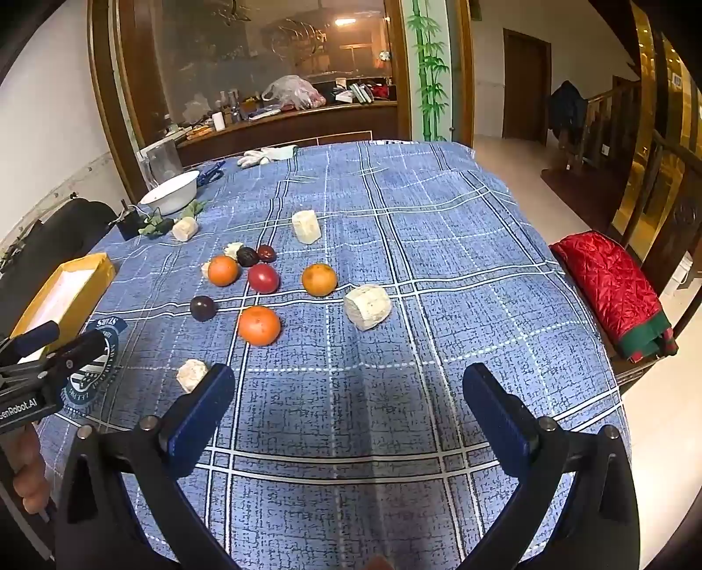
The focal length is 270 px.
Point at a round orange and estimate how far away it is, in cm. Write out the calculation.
Pixel: (259, 325)
Opposite edges: (259, 305), (259, 345)
Size in the image = 345 - 305 = 40 px
True size ≈ 3.0 cm
Distance = focal length * true size / size in the image = 270 * 3.0 / 40 = 20.2 cm
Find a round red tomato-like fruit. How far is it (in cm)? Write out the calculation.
Pixel: (264, 279)
Opposite edges: (253, 288), (273, 268)
Size in the image = sqrt((273 - 253)^2 + (288 - 268)^2) = 28 px
True size ≈ 2.6 cm
Distance = focal length * true size / size in the image = 270 * 2.6 / 28 = 25.1 cm
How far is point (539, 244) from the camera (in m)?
0.23
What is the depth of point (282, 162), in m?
0.50
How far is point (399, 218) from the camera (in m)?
0.31
